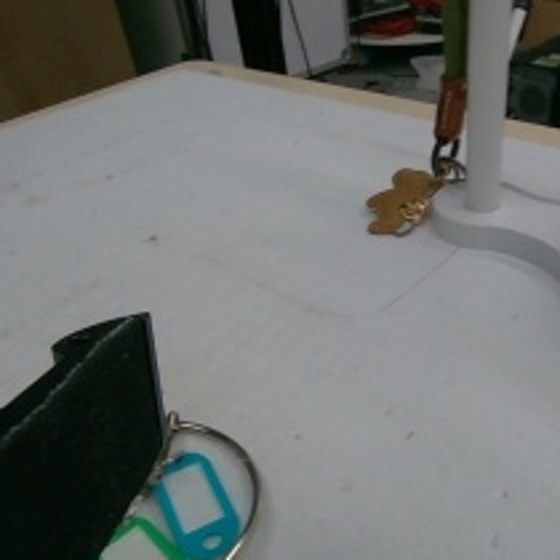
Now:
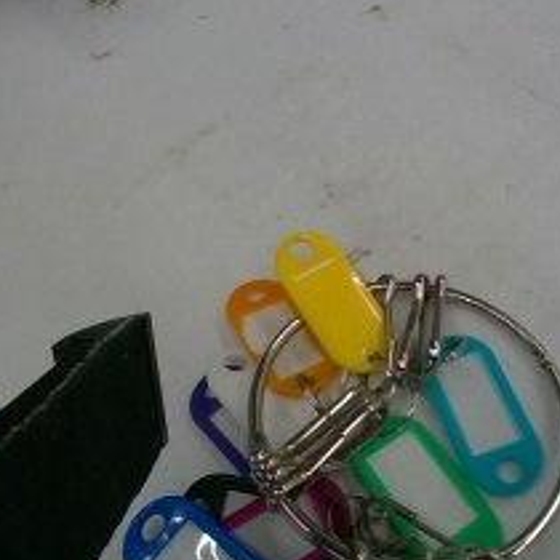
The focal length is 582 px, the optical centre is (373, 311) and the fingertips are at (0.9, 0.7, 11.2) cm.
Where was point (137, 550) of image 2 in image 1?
out of view
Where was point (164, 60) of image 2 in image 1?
out of view
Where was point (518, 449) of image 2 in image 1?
[221, 524]
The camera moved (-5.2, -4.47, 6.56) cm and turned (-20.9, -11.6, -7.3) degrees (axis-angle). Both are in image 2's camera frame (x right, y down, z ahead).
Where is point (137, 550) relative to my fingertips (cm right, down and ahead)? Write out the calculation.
Same point in image 1: out of view, so can't triangulate
Estimated depth ≈ 14.0 cm
Right of the camera = (x − centre x) × depth ÷ focal length = (137 − 373) × 14.0 ÷ 582 = -5.7 cm
Down from the camera = (y − centre y) × depth ÷ focal length = (550 − 311) × 14.0 ÷ 582 = 5.7 cm
Offset = (right, down, depth) − fingertips = (-5.7, 5.7, 14.0) − (0.9, 0.7, 11.2) = (-6.6, 5.0, 2.8) cm
Between the fingers? no
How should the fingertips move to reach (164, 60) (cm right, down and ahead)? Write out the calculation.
Same point in image 1: out of view, so can't triangulate
Estimated depth ≈ 27.4 cm
Right of the camera = (x − centre x) × depth ÷ focal length = (164 − 373) × 27.4 ÷ 582 = -9.8 cm
Down from the camera = (y − centre y) × depth ÷ focal length = (60 − 311) × 27.4 ÷ 582 = -11.8 cm
Offset = (right, down, depth) − fingertips = (-9.8, -11.8, 27.4) − (0.9, 0.7, 11.2) = (-10.7, -12.5, 16.2) cm
Between the fingers? no
